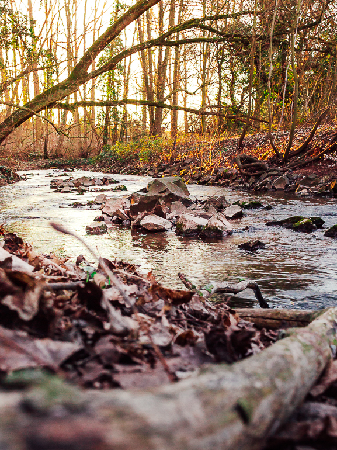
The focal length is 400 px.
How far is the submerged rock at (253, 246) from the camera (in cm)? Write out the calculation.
Opposite edges: (238, 248), (264, 243)
Physical span ≈ 32.7 cm
Span in the image = √((264 − 238)² + (248 − 243)²) = 26 px
Distance from the camera = focal length × physical span ÷ span in the image = 400 × 32.7 ÷ 26 = 503.1 cm
